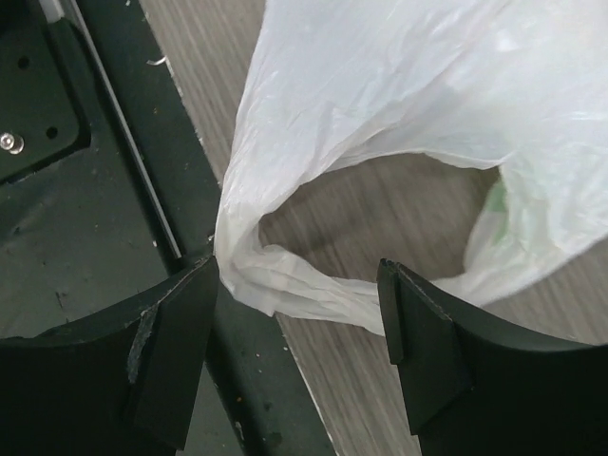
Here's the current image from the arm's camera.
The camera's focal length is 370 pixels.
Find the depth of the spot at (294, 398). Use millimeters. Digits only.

187

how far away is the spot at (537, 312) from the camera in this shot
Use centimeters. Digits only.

17.2

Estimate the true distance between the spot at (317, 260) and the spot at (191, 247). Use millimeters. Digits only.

67

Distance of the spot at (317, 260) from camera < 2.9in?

no

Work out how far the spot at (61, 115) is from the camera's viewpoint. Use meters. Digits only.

0.191

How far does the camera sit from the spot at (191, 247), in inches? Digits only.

7.7

